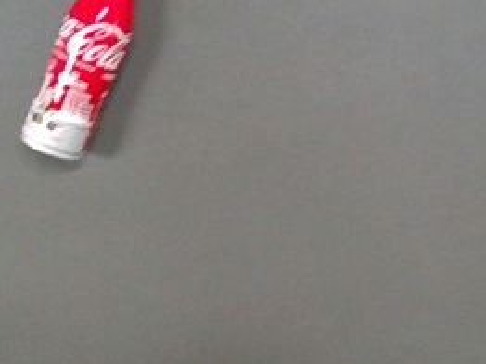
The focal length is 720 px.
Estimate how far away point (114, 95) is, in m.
0.62
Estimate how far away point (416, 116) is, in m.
0.63
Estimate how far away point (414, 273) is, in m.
0.66
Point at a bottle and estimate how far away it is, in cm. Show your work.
Position in the image: (91, 45)
Edges: (60, 31), (123, 56)
Apparent size = sqrt((123 - 60)^2 + (56 - 31)^2) = 68 px
Actual size: about 5.1 cm
Depth = focal length * actual size / apparent size = 720 * 5.1 / 68 = 54.0 cm
